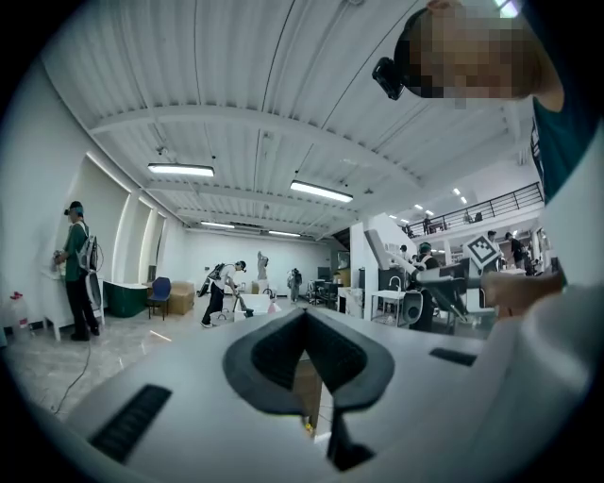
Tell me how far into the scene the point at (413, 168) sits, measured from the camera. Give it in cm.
It's 188.5 cm away.
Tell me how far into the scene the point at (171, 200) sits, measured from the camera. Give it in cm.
I'd say 321.6 cm.
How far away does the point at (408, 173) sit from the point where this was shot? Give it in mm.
That's 1979 mm.
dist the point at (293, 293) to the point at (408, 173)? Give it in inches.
roughly 187.6 in
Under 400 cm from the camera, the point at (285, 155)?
yes
